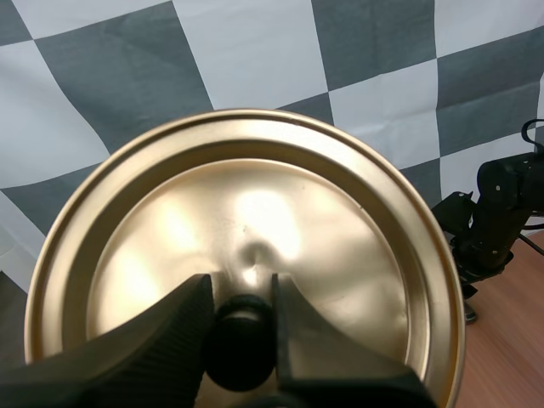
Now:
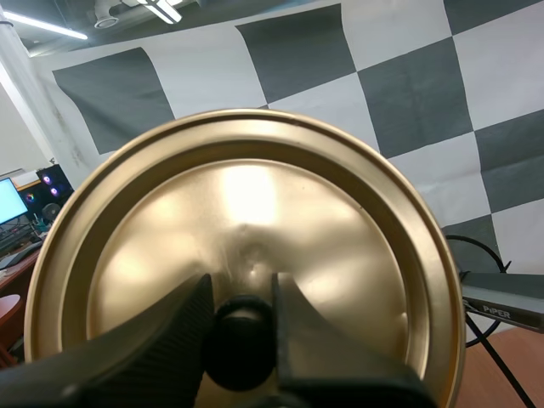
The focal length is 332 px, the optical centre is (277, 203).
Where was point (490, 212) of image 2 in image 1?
[438, 156]
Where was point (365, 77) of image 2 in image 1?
out of view
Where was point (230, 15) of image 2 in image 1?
out of view
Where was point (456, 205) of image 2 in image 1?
[406, 147]
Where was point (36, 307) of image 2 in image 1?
moved
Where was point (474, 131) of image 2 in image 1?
[437, 58]
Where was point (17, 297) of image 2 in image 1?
out of view
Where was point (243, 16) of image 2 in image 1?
out of view
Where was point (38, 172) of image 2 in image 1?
out of view
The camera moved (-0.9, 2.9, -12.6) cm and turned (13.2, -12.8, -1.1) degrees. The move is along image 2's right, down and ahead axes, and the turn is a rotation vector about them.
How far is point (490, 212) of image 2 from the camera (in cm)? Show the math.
Match in image 1: (438, 156)
Lens distortion: small
Without the rotation = (438, 156) rotated by (-13.2, 12.8, 1.1) degrees = (542, 236)
Parallax in x = 542 - 490 = 52 px
Pixels from centre = 542 - 277 = 265 px
Depth = (focal length · move right - pixels from centre · move ahead) / parallax = (332 · (-0.9) - 265 · (-12.6)) / 52 = (-298.8 - (-3339)) / 52 = 3040.2 / 52 = 58.5 cm
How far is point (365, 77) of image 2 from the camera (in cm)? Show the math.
Match in image 1: out of view, so can't triangulate
Estimated depth ≈ 54.9 cm
